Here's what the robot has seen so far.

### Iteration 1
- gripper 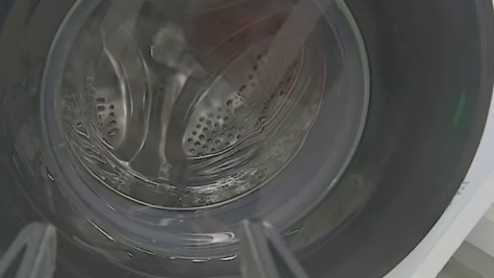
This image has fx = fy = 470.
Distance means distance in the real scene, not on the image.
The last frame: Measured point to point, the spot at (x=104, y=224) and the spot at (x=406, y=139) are three hundred six millimetres apart.

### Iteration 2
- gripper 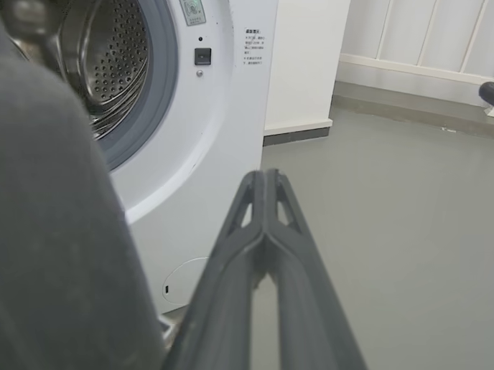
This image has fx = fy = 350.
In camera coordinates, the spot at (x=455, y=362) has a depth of six hundred twenty-nine millimetres.

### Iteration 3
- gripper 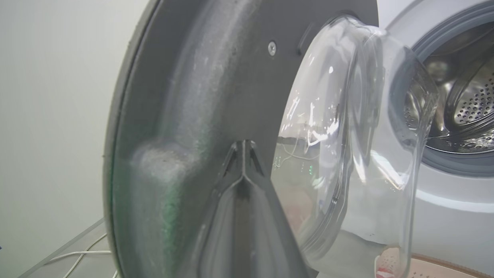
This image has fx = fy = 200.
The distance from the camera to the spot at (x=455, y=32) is three hundred twenty-four millimetres.
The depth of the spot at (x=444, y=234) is four hundred sixty-four millimetres.
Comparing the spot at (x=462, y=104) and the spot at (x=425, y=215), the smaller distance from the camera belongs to the spot at (x=425, y=215).
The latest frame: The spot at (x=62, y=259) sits six hundred sixty-nine millimetres from the camera.
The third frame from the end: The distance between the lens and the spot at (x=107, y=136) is four hundred seventy-eight millimetres.
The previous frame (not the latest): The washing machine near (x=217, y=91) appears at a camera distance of four hundred eighty-six millimetres.
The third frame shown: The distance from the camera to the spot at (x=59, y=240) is six hundred sixty-six millimetres.
